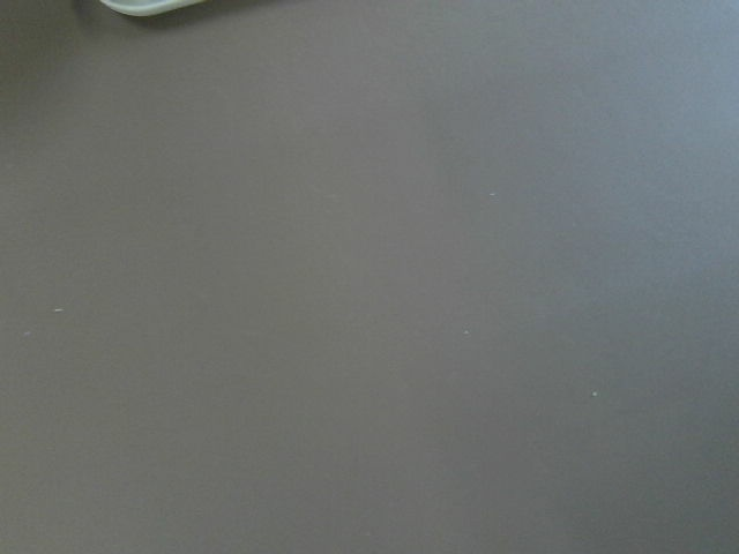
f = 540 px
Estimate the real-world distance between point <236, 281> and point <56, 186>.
Approx. 118 mm
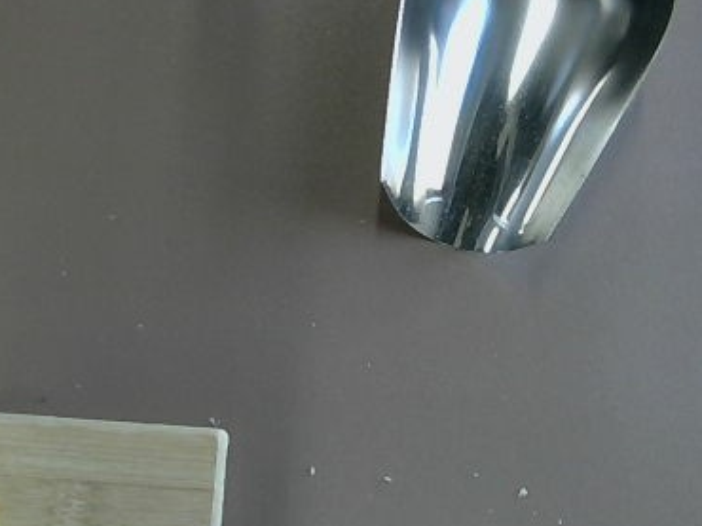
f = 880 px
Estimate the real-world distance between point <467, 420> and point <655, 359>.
Approx. 77 mm
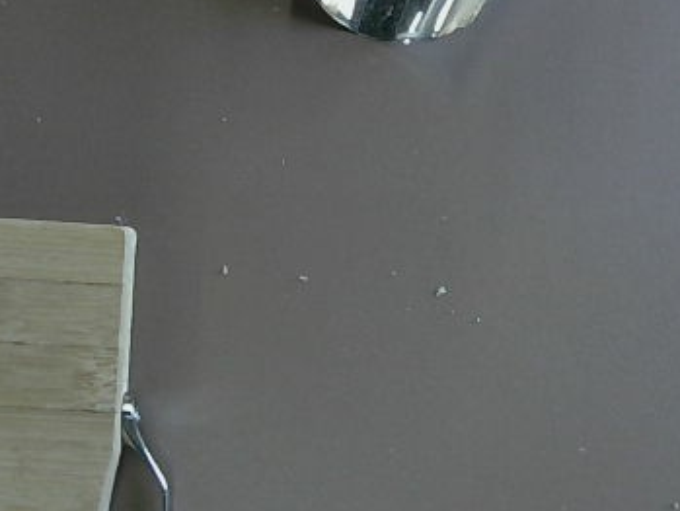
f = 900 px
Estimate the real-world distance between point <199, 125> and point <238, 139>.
Approx. 15 mm
